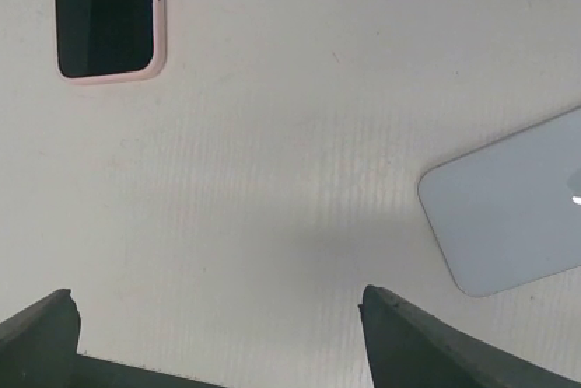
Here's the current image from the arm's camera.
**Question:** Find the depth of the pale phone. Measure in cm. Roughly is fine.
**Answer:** 26

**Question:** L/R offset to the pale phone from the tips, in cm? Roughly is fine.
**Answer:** right 16

